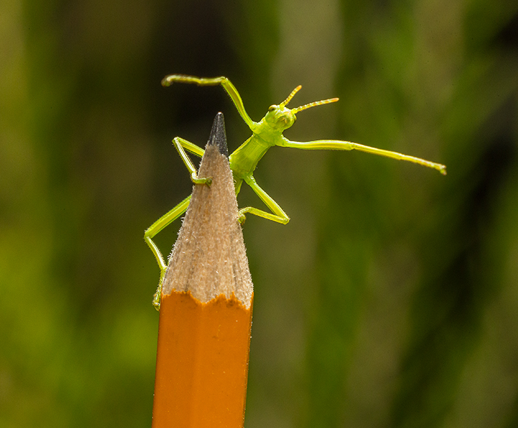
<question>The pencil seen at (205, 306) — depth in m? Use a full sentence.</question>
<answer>The pencil seen at (205, 306) lies at roughly 0.054 m from the camera.</answer>
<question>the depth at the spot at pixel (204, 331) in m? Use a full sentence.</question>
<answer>From the viewpoint of this photo, the spot at pixel (204, 331) is 0.053 m away.</answer>
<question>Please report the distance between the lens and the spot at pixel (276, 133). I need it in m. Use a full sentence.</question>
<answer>Seen from the camera, the spot at pixel (276, 133) lies at a depth of 0.073 m.</answer>
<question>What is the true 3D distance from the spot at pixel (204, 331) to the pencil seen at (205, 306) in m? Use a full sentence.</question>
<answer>The estimated distance from the pencil seen at (205, 306) to the spot at pixel (204, 331) is 0.002 m.</answer>
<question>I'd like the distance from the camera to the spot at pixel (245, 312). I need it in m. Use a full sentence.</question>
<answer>Measured from the camera, the spot at pixel (245, 312) is 0.054 m away.</answer>
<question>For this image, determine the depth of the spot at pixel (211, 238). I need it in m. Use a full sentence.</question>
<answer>Looking through the camera, the spot at pixel (211, 238) is about 0.055 m away.</answer>
